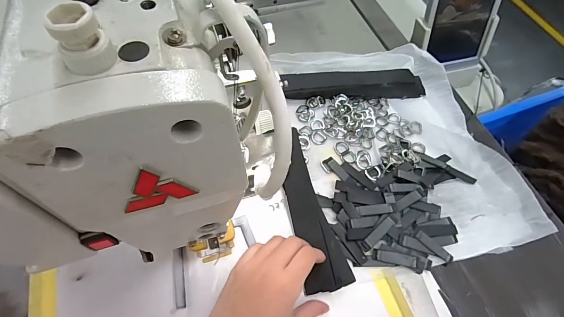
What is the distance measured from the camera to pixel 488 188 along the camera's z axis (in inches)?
15.37

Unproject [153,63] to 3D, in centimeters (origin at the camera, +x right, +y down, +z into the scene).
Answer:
(-5.4, -4.1, 13.5)

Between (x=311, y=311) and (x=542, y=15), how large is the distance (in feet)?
8.700

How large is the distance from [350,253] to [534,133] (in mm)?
439

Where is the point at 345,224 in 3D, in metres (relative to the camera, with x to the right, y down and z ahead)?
(0.072, 0.075, 0.363)

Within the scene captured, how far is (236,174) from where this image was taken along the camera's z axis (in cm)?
18.3

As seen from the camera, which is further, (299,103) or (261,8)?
(261,8)

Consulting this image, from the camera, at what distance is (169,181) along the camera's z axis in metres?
0.162

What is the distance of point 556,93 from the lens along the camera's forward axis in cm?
59.7

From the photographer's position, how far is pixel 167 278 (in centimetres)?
33.1

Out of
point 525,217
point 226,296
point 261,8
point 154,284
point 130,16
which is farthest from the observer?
point 261,8

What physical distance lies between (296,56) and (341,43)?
0.367ft

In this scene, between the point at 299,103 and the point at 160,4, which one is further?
the point at 299,103

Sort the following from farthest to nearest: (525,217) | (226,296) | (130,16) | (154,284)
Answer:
(525,217)
(154,284)
(226,296)
(130,16)

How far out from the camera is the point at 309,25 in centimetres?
56.5

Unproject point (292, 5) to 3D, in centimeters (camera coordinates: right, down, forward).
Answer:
(1.8, -25.8, 53.8)

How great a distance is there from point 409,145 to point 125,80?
0.386 metres

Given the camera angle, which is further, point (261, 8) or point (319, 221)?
point (261, 8)

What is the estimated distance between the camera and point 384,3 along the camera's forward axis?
0.806m

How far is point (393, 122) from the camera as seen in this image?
0.452 m

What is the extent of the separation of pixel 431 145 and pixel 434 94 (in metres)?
0.092

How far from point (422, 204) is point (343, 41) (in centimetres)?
31.6

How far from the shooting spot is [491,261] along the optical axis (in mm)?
362
